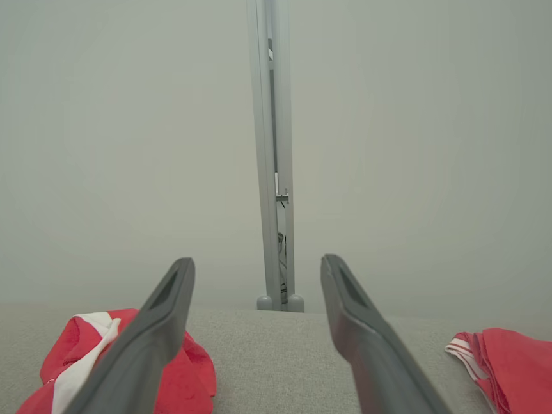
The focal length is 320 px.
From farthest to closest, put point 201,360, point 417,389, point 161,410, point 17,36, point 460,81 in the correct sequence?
point 17,36
point 460,81
point 201,360
point 161,410
point 417,389

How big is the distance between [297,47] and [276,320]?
20.03 inches

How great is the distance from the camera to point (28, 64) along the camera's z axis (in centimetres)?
69.1

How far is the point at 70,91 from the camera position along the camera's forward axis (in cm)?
69.5

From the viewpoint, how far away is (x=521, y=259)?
25.45 inches

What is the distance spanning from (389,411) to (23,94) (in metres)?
0.941

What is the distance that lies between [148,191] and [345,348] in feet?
2.360

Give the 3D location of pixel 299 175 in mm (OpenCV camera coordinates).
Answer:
(49, -68, 686)

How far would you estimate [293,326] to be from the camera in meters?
0.414

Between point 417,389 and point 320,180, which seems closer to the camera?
point 417,389

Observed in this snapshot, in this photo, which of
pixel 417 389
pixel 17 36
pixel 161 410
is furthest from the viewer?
pixel 17 36

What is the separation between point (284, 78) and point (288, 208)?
10.33 inches

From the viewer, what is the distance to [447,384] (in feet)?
0.984

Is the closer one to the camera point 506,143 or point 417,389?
point 417,389

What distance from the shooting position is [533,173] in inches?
24.14

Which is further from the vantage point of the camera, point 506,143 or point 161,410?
point 506,143

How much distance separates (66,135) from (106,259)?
1.025 feet

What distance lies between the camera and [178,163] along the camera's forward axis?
70.4cm

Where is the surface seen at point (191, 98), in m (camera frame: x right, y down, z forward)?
(-0.178, -0.226, 0.672)

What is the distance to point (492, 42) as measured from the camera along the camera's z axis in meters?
0.584

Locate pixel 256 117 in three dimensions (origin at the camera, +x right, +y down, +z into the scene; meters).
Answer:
(-0.041, -0.184, 0.668)

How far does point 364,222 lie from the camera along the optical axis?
68.4 centimetres

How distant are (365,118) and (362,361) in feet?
2.055
